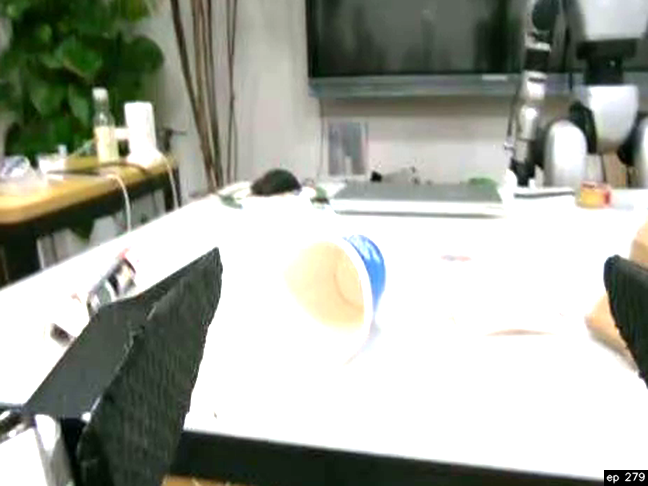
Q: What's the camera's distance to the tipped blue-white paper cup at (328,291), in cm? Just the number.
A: 39
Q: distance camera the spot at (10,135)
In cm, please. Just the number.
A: 255
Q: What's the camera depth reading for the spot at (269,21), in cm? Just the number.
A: 268
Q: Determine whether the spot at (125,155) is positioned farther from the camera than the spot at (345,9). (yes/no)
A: no
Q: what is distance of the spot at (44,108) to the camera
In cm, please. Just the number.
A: 235
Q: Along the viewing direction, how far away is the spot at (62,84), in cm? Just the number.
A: 241
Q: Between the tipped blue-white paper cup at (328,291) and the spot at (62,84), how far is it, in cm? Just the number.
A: 249
